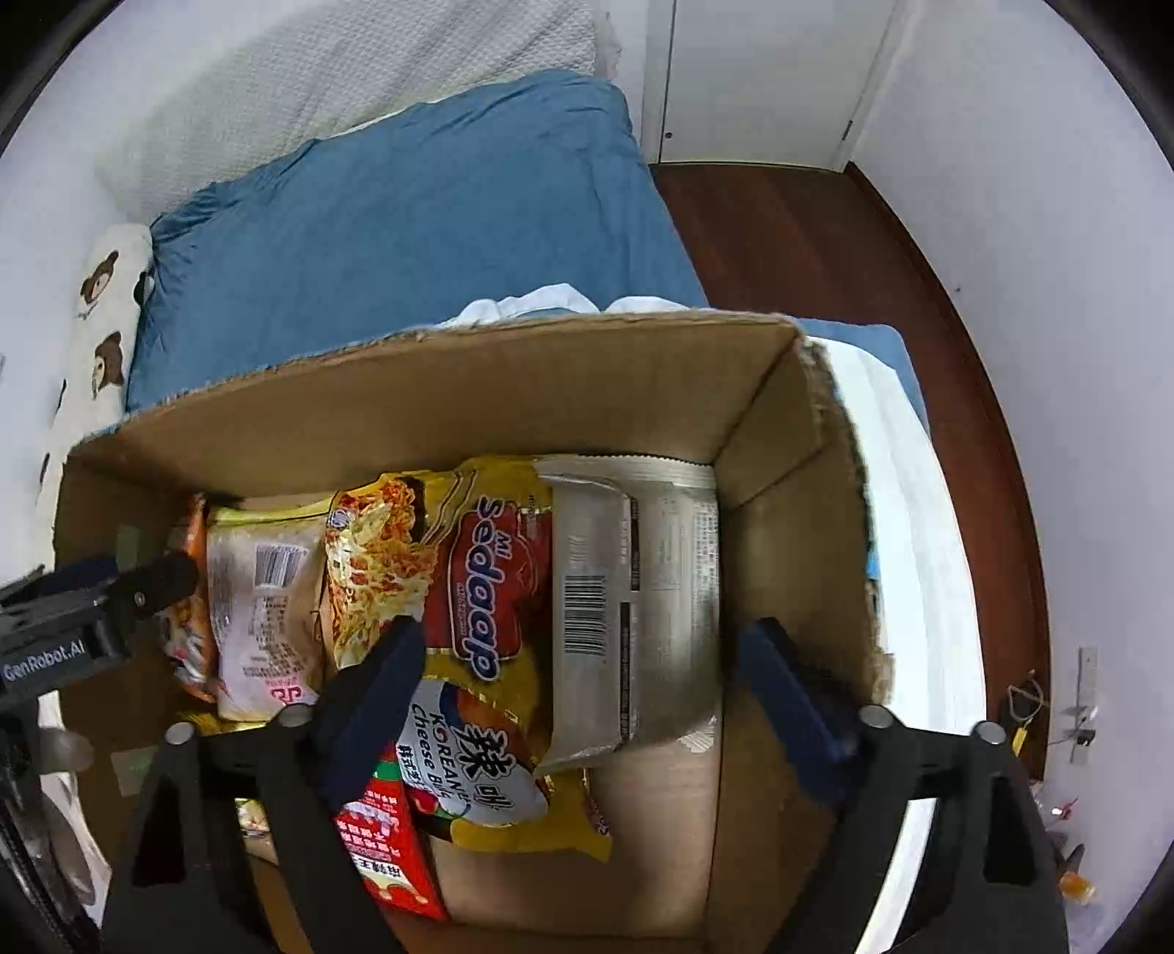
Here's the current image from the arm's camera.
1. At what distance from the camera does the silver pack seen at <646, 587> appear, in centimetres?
That's 14.3 centimetres.
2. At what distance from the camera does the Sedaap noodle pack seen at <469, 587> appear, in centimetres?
That's 15.4 centimetres.
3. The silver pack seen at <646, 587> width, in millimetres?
I'd say 60 millimetres.
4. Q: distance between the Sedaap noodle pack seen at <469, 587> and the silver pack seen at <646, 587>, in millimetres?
roughly 61 millimetres
